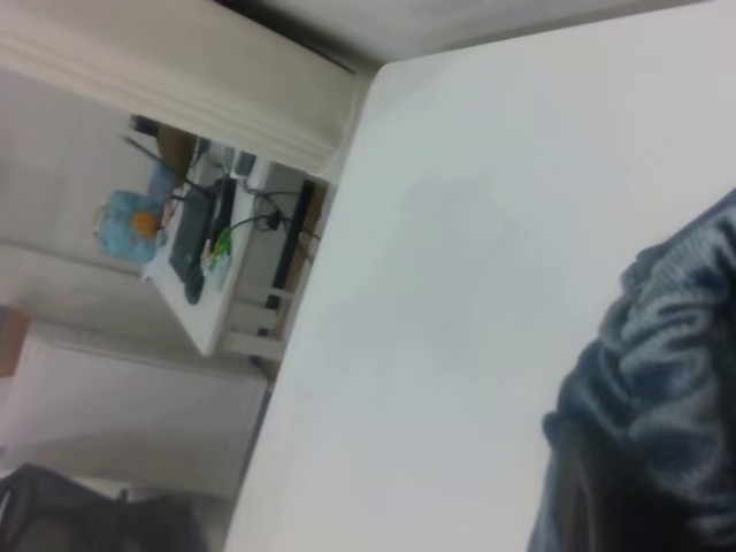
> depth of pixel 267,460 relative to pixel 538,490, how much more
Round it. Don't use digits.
thirty-eight centimetres
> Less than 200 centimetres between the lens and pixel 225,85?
yes
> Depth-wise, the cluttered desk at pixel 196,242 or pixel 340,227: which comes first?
pixel 340,227
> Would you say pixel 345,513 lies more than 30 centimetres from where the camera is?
yes
